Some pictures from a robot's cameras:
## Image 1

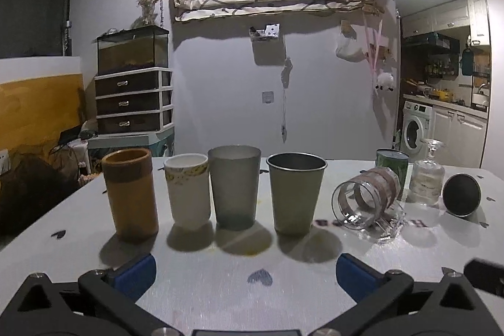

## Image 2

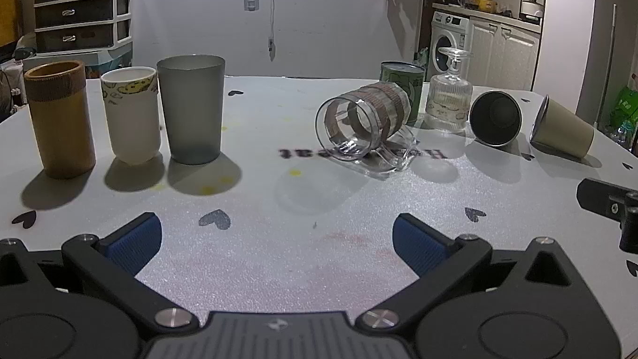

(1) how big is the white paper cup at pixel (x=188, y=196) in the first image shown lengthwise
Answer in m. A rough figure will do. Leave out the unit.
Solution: 0.11
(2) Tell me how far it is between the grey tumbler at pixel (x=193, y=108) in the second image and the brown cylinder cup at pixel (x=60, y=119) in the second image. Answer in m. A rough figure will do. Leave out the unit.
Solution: 0.14
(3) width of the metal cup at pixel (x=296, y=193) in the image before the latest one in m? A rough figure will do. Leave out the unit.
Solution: 0.06
